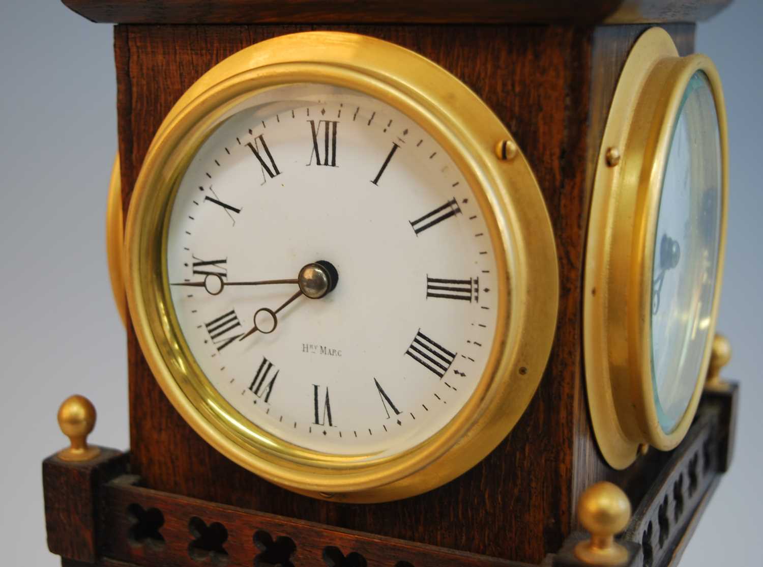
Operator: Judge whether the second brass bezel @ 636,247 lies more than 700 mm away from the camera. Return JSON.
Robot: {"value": false}
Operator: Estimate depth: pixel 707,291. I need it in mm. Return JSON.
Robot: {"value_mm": 456}
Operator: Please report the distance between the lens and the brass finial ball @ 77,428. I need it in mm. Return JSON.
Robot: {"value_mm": 440}
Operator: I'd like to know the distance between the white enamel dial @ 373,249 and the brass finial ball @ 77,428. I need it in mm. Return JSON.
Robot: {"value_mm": 101}
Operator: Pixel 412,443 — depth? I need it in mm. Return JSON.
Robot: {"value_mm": 393}
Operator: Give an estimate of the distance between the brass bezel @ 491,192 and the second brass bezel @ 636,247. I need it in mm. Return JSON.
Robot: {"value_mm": 36}
